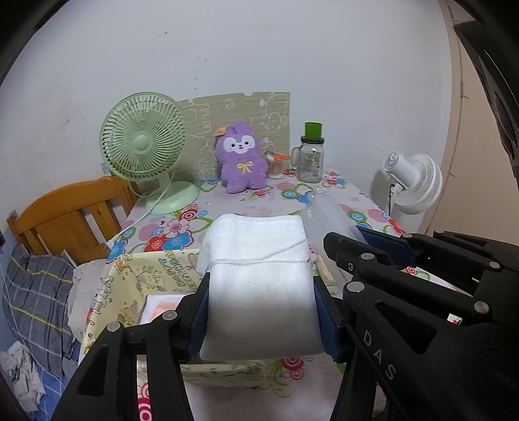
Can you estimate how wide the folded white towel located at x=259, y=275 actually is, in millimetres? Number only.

57

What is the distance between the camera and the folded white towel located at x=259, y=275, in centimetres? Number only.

10.5

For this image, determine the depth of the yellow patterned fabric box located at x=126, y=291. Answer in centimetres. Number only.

23.0

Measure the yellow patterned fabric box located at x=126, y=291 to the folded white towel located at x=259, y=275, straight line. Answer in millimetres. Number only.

241

